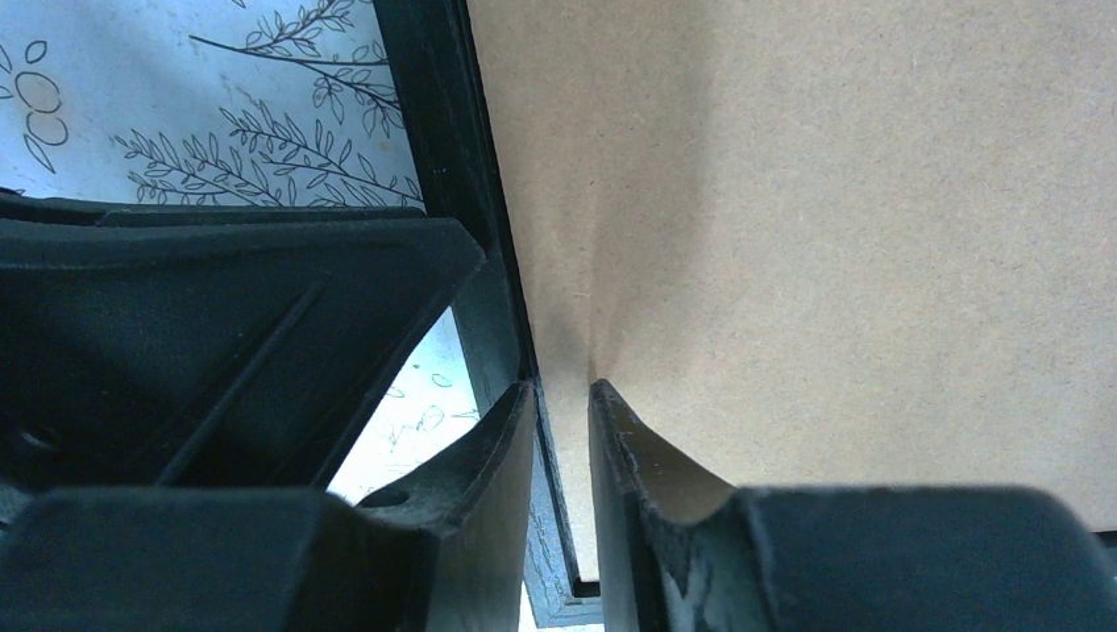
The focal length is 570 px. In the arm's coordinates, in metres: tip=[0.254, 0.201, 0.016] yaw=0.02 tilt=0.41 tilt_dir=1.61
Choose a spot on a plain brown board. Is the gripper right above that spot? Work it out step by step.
Plain brown board: at (808, 177)
Spot straight below the gripper: (561, 383)
Error right in the image ≈ 0.056 m
Error up in the image ≈ 0.055 m
Image right, in the arm's axes = (cos(yaw), sin(yaw)) = (cos(0.02), sin(0.02)) = (1.000, 0.020)
Image up, in the arm's axes = (-sin(yaw), cos(yaw)) = (-0.020, 1.000)
Move = error right · image right + error up · image up = 0.056 · (1.000, 0.020) + 0.055 · (-0.020, 1.000) = (0.055, 0.056) m
Goal = tip + move = (0.254, 0.201) + (0.055, 0.056) = (0.309, 0.257) m
Distance to move = √(0.055² + 0.056²) = 0.078 m
Lined up (within 0.02 m)? 0.078 ≥ 0.02, so no
